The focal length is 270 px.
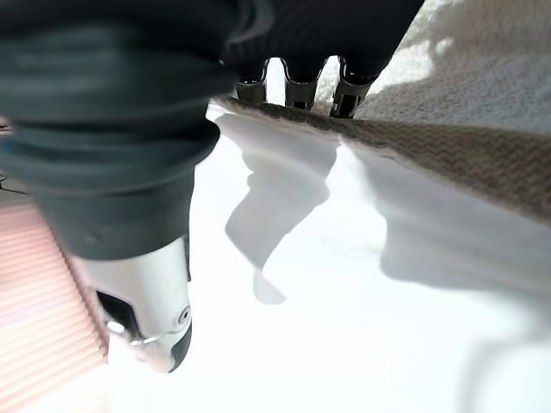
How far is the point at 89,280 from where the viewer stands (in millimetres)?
67

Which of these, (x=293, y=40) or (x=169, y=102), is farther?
(x=293, y=40)

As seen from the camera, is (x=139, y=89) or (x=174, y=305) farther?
(x=174, y=305)

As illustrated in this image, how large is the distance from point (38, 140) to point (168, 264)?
0.036 metres

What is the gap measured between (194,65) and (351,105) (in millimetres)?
79

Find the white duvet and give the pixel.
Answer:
(362, 285)

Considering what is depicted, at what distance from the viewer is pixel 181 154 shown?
0.056 metres

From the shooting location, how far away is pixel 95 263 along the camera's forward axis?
63 mm

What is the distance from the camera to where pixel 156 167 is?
5.4 centimetres

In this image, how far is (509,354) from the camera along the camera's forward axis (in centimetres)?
13.6

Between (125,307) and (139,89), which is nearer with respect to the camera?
(139,89)

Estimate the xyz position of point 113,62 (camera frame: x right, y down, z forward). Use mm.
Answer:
(-23, -24, 42)

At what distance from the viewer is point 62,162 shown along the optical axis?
0.163ft

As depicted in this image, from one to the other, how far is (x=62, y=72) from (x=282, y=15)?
5.3 cm

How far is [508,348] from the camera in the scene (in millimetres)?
136

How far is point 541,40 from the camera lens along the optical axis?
129 mm

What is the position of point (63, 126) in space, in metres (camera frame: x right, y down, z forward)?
(-0.035, -0.017, 0.048)

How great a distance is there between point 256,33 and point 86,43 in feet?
0.142
